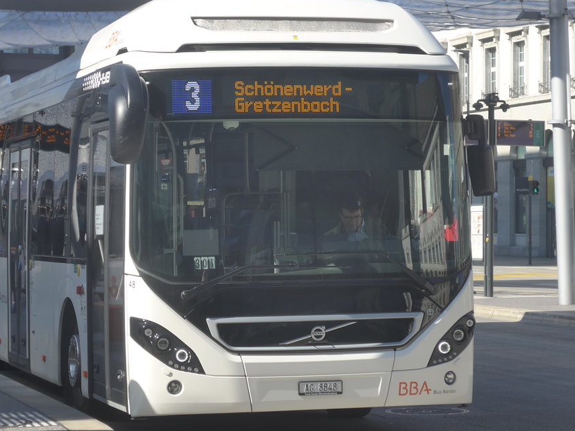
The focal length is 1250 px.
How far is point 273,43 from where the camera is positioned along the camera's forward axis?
8.65m

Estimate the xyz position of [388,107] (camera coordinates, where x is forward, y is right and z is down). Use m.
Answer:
(8.62, 0.69, -0.74)

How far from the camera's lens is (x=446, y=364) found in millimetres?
8562

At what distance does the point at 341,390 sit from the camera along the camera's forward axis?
8310mm

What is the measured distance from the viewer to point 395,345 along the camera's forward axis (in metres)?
8.44

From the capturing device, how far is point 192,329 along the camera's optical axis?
814 cm

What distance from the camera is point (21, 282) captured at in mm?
11942

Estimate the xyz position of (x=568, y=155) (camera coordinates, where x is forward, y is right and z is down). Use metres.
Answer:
(24.28, 5.43, -1.16)

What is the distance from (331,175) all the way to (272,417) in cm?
297

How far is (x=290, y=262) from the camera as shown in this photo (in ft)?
27.2

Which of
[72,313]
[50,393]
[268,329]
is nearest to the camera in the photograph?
[268,329]

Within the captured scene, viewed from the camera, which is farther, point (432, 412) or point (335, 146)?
point (432, 412)

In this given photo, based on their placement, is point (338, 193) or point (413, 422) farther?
point (413, 422)

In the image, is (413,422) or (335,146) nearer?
(335,146)

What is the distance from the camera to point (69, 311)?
33.1ft

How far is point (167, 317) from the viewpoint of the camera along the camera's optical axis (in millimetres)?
8117

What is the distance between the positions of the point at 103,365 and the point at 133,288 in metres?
0.97

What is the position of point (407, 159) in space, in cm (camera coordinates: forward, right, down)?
(858, 82, -39)

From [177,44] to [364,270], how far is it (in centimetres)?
199

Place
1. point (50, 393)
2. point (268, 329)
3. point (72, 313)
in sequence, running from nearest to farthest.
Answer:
point (268, 329)
point (72, 313)
point (50, 393)

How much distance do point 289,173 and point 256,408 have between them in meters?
1.57

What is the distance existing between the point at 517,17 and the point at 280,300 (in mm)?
18899

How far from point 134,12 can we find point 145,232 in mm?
1845
